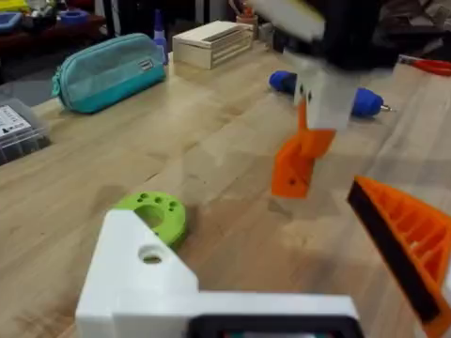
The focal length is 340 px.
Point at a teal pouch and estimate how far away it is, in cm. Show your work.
Position in the image: (110, 70)
Edges: (95, 44), (121, 99)
Apparent span = sqrt((121 - 95)^2 + (99 - 44)^2) = 61 px
Real span ≈ 10.5 cm
Depth = focal length * real span / apparent span = 340 * 10.5 / 61 = 58.5 cm
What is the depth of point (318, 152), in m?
0.34
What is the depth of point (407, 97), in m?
0.66
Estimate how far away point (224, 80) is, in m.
0.73
